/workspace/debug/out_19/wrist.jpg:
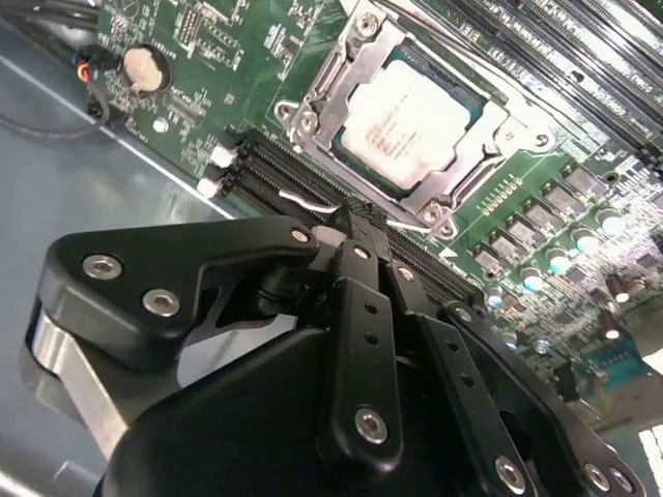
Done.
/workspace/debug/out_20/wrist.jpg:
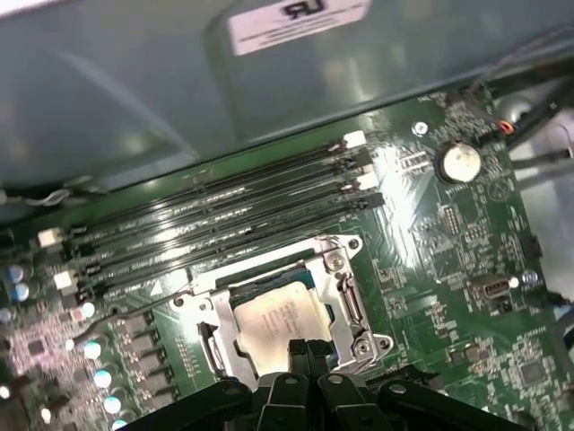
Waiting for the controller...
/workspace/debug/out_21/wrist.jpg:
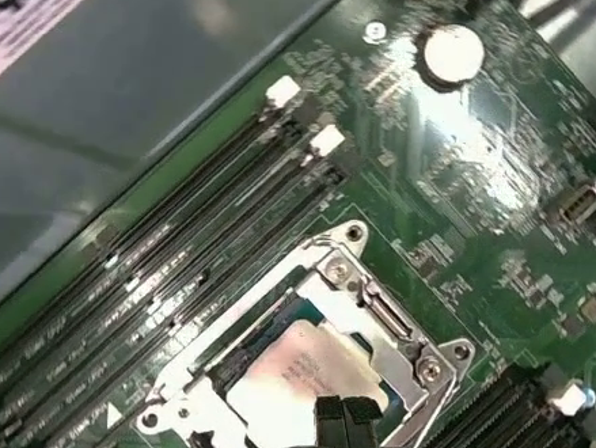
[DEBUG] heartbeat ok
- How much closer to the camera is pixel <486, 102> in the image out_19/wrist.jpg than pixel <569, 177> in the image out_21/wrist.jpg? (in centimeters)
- 3.1 cm
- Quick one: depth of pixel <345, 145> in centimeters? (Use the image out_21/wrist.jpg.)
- 18.1 cm
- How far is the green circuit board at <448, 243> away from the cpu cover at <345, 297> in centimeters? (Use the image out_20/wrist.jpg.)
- 6.3 cm
